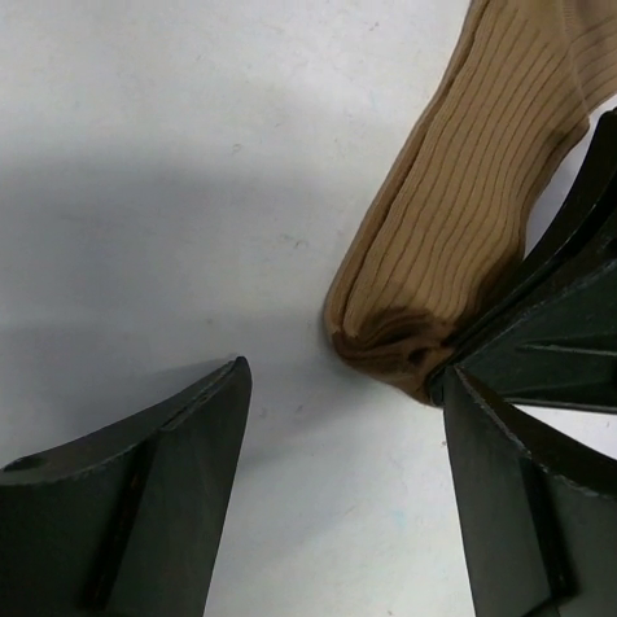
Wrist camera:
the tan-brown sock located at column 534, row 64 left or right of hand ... right
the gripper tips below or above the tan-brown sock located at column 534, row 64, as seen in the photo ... below
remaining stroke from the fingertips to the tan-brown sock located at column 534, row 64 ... 123 mm
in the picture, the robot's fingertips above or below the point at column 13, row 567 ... above
